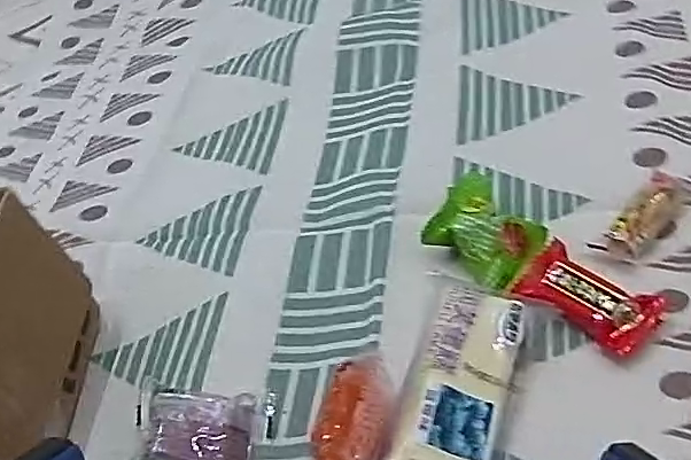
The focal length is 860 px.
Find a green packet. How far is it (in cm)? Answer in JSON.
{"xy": [476, 223], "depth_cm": 39.8}
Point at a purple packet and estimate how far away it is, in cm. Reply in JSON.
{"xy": [201, 435], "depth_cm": 35.8}
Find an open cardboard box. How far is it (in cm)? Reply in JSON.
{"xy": [17, 337], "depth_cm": 36.0}
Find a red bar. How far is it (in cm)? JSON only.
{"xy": [591, 297], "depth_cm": 36.7}
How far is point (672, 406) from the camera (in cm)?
33.5
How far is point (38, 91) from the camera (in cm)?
65.1
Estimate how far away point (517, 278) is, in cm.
39.7
